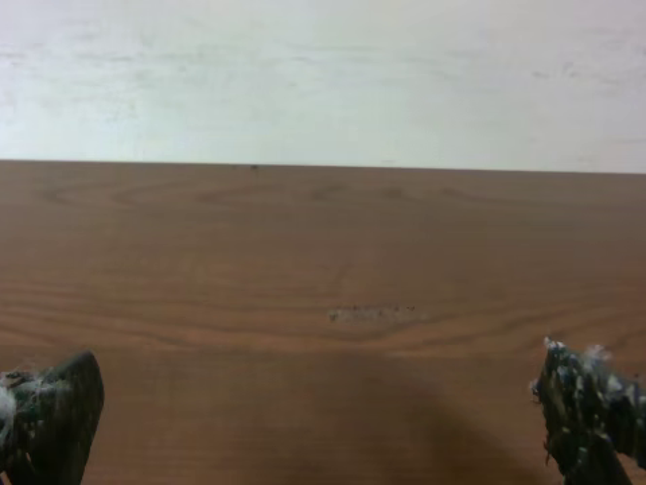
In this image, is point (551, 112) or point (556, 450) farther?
point (551, 112)

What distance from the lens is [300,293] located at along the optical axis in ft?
1.27

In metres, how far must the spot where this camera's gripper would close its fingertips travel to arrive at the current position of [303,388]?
0.22

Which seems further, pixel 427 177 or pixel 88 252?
pixel 427 177

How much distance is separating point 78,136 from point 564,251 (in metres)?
0.63

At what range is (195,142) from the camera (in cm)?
60.4

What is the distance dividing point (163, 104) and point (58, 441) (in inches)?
22.35

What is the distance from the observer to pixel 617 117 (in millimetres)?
592

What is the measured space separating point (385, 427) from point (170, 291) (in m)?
0.22

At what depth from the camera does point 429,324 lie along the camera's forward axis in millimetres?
360

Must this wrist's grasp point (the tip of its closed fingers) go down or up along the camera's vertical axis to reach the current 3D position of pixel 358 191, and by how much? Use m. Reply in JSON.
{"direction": "up", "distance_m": 0.099}

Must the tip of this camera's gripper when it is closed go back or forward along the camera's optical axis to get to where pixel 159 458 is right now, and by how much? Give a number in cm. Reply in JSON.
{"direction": "forward", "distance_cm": 16.0}

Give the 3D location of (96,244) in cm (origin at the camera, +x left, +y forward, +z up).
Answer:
(23.3, 44.2, -0.2)

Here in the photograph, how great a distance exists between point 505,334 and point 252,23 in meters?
0.45

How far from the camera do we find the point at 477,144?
1.998 feet

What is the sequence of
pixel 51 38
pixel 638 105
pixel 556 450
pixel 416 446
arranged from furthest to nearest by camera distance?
pixel 638 105, pixel 51 38, pixel 416 446, pixel 556 450

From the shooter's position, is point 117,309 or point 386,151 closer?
point 117,309

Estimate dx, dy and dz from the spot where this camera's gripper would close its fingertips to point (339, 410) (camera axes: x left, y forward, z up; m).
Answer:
(-0.014, 0.193, -0.076)

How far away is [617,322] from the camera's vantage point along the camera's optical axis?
1.207 feet

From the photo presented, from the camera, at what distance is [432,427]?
27.9 centimetres

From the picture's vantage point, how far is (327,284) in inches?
15.68

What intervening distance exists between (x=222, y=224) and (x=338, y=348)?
0.22m

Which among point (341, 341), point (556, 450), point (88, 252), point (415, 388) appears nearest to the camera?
point (556, 450)

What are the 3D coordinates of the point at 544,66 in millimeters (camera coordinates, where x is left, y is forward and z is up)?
(-281, 557, 223)

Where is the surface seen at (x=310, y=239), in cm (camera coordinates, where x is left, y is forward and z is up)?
(1.4, 46.2, 0.3)

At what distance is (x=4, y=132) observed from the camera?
595mm

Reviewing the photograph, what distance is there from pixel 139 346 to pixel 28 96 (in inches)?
17.62
